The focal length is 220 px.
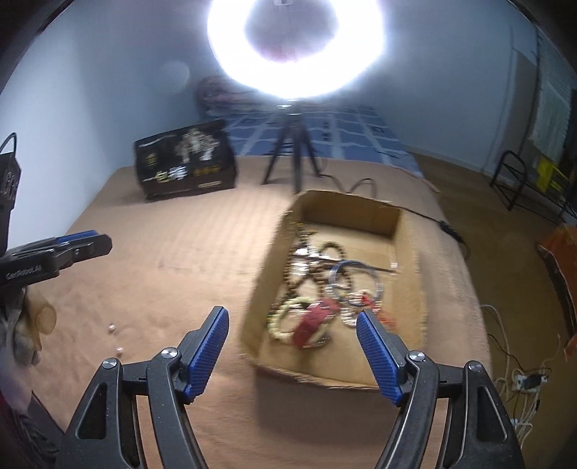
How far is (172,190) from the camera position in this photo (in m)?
0.447

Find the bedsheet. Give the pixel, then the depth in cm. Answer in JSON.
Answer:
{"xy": [346, 133], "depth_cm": 76.5}

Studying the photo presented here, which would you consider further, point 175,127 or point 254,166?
point 175,127

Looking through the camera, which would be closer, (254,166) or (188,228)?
(188,228)

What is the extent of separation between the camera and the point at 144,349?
231 mm

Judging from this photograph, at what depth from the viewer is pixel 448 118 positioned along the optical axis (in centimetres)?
117.9

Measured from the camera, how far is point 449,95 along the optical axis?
1.029 meters

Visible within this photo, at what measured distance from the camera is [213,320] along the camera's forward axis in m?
0.099

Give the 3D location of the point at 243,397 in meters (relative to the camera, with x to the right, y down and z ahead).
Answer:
(-0.052, 0.162, 0.203)

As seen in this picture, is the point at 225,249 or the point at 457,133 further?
the point at 457,133

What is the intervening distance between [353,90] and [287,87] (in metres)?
1.345

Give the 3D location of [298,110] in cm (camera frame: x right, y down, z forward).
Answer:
(1.3, -25.0, 33.7)

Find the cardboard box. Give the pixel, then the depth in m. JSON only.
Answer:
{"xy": [407, 252], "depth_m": 0.273}

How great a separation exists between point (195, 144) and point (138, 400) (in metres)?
0.471

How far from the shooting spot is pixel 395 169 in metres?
0.539

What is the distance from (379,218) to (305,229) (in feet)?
0.403

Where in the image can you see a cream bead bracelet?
[284, 320]

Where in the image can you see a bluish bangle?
(355, 277)

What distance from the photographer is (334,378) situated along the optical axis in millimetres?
211

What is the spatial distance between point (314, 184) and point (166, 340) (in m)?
0.414

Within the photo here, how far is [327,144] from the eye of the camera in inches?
26.41
